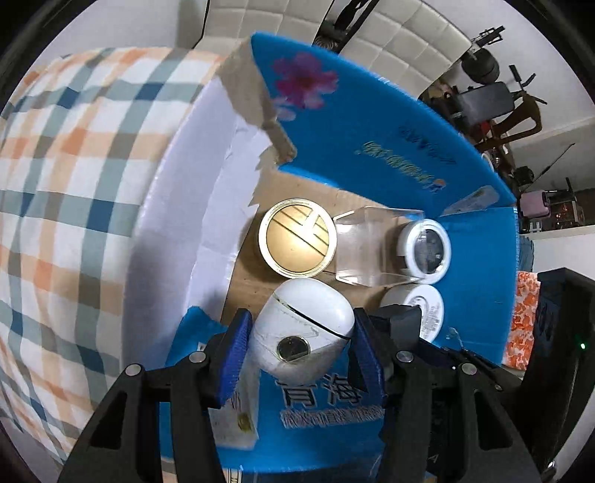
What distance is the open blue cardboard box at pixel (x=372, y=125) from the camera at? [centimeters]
15.5
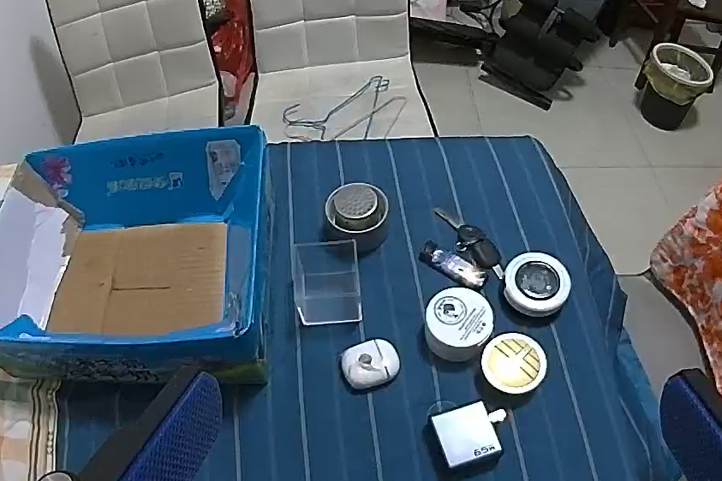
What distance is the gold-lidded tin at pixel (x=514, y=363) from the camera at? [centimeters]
50.5
